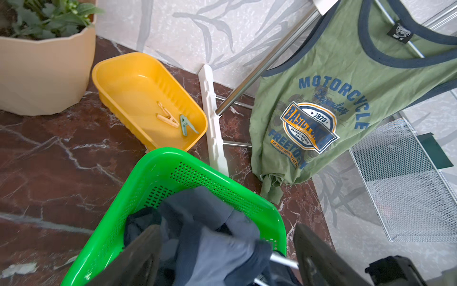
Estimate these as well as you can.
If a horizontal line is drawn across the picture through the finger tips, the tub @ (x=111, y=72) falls above it.
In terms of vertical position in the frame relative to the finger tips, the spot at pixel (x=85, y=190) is further up.
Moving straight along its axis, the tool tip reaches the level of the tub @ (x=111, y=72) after 32.2 centimetres.
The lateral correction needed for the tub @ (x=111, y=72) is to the left.
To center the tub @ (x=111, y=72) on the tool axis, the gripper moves 25.9 centimetres left and 5.7 centimetres up.
